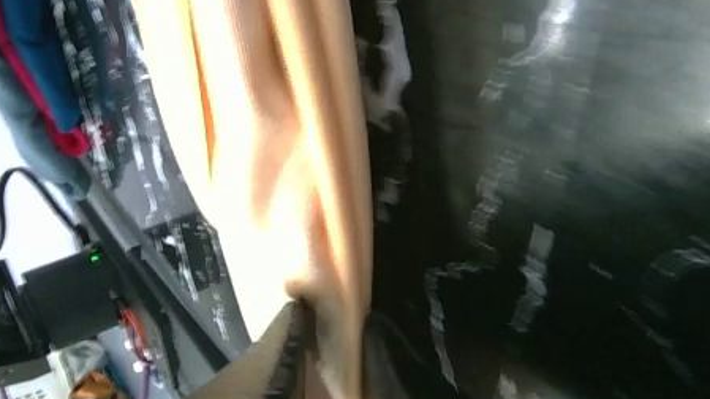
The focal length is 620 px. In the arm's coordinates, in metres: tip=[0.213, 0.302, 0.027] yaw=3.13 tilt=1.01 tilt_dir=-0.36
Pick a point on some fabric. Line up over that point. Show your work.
Fabric: pixel (29, 21)
Spot straight below the gripper: (332, 321)
Offset right in the picture ≈ -0.314 m
Offset up in the picture ≈ 0.009 m
Picture right, in the arm's axes = (cos(yaw), sin(yaw)) = (cos(3.13), sin(3.13)) = (-1.000, 0.012)
Picture up, in the arm's axes = (-sin(yaw), cos(yaw)) = (-0.012, -1.000)
Move = offset right × picture right + offset up × picture up = -0.314 × (-1.000, 0.012) + 0.009 × (-0.012, -1.000) = (0.314, -0.013) m
Goal = tip + move = (0.213, 0.302) + (0.314, -0.013) = (0.527, 0.289) m
Distance to move = √(0.314² + (-0.013)²) = 0.314 m
Lined up to begin with (within 0.02 m)? 0.314 ≥ 0.02, so no
